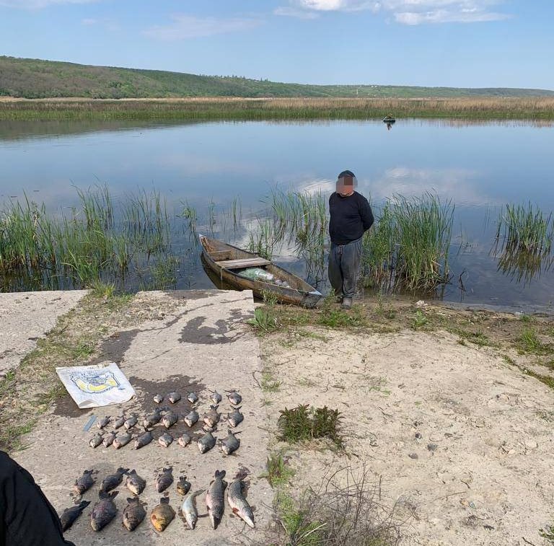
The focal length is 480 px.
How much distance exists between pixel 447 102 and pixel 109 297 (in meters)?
48.0

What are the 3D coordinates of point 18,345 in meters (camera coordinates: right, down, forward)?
(-2.70, 0.76, 4.96)

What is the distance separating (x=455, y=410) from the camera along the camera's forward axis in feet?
13.3

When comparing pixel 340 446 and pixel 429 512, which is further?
pixel 340 446

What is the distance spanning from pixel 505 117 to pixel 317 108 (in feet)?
53.1

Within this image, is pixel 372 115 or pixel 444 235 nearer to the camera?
pixel 444 235

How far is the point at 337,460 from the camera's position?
3.44 meters

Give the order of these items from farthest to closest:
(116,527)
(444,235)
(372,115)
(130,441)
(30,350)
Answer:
(372,115) → (444,235) → (30,350) → (130,441) → (116,527)

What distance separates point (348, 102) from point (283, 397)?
51.1 meters

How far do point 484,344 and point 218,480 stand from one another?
3.83 m

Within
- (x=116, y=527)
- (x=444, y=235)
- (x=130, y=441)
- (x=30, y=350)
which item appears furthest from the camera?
(x=444, y=235)

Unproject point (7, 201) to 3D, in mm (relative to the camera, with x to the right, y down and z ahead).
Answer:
(-7445, -1973, 13148)

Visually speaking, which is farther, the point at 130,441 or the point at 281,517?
the point at 130,441

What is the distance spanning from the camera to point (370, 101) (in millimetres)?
50094

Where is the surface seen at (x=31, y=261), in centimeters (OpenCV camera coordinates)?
(-477, -22, 925)

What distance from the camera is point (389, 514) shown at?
2.94 metres

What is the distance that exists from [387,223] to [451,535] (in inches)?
290

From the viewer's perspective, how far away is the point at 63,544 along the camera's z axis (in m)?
1.43

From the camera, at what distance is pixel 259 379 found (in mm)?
4473

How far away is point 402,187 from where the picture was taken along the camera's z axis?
1628 centimetres

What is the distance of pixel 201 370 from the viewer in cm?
460

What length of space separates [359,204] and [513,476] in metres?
3.98

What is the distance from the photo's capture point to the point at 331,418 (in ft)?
12.3
